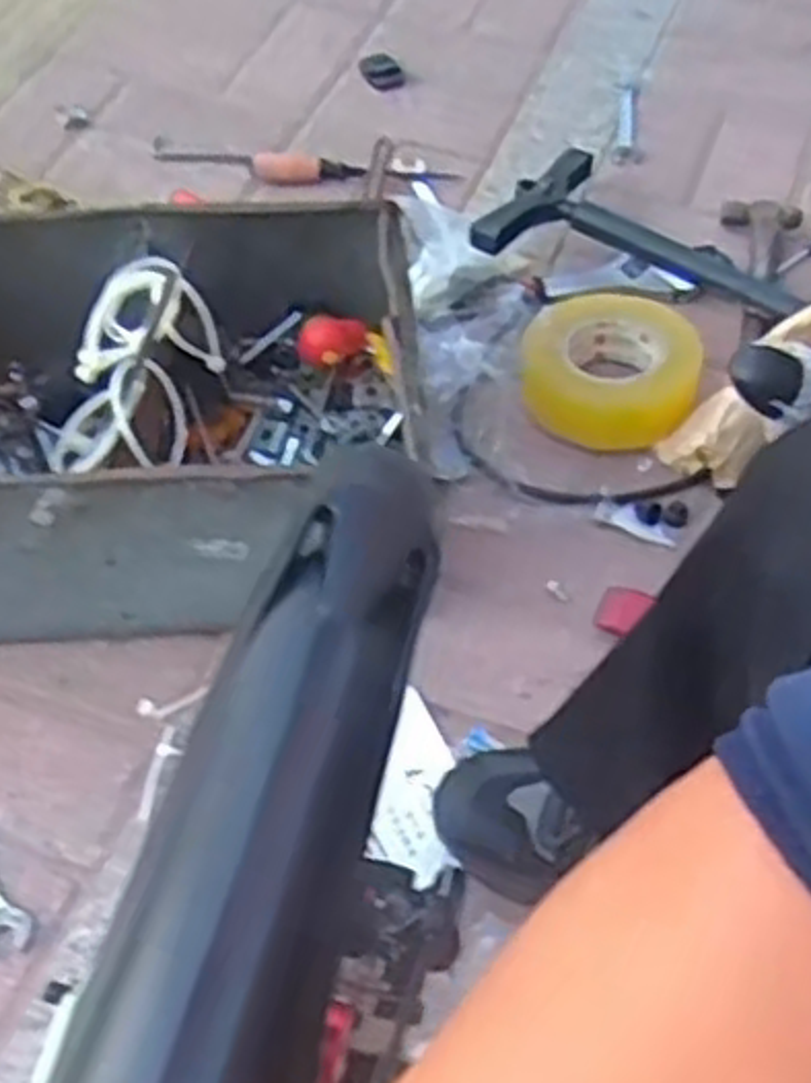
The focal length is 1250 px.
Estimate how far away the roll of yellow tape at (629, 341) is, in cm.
106.8
